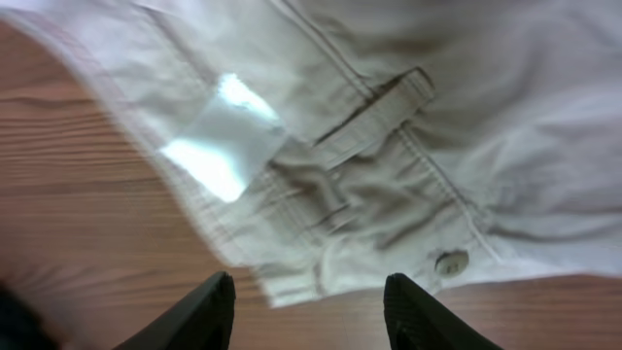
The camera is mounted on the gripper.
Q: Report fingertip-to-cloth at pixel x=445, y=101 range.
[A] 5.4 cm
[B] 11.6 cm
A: [B] 11.6 cm
